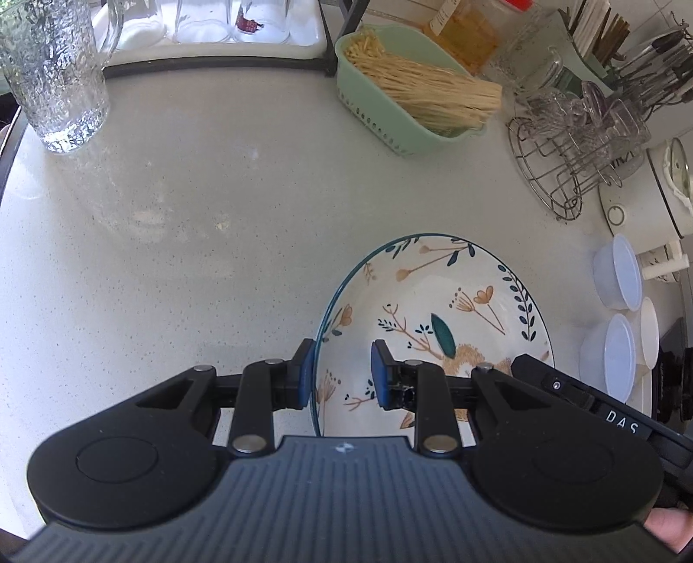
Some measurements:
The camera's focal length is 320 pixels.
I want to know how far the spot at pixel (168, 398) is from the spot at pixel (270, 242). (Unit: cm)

16.1 cm

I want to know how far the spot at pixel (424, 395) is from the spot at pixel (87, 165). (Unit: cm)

27.9 cm

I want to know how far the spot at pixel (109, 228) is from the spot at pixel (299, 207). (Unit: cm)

14.6 cm

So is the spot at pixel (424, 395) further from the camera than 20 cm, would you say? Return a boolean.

false

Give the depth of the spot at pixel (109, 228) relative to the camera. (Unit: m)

0.187 m

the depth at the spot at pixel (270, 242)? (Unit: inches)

8.9 in

